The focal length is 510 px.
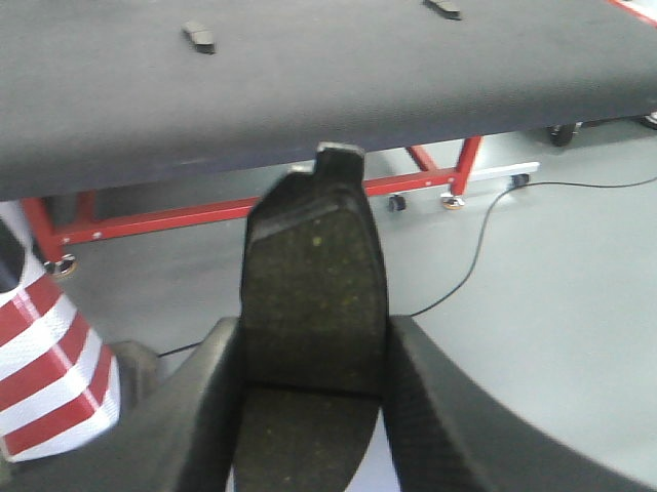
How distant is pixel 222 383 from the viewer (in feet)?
0.316

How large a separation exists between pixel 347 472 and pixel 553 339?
1525 mm

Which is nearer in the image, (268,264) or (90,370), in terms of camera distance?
(268,264)

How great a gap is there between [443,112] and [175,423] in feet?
2.389

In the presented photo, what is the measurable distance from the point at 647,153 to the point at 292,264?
252.8cm

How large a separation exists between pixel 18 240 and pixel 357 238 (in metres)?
0.898

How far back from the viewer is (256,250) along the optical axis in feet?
0.364

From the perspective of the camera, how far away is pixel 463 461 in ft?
0.216

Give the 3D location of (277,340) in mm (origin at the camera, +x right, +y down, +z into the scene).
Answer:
(-8, 26, 113)

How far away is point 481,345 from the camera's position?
4.724 feet

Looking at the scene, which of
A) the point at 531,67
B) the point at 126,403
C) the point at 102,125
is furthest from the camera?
the point at 126,403

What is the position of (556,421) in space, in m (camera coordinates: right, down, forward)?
(0.604, 0.492, 1.272)

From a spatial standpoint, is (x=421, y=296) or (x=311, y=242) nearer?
(x=311, y=242)

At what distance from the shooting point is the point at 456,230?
5.869 feet

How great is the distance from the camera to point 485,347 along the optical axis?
4.705 feet

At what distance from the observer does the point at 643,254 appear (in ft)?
5.670

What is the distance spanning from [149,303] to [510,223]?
1.258 meters

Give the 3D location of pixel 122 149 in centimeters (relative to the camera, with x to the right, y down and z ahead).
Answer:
(-24.8, -9.8, 65.5)

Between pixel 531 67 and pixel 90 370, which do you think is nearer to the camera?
pixel 531 67

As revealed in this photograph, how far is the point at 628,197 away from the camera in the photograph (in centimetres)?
195.0

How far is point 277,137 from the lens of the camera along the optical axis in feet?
2.290

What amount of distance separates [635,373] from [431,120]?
1.103 m

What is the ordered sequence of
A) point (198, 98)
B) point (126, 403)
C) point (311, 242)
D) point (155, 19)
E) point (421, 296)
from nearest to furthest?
point (311, 242) → point (198, 98) → point (155, 19) → point (126, 403) → point (421, 296)
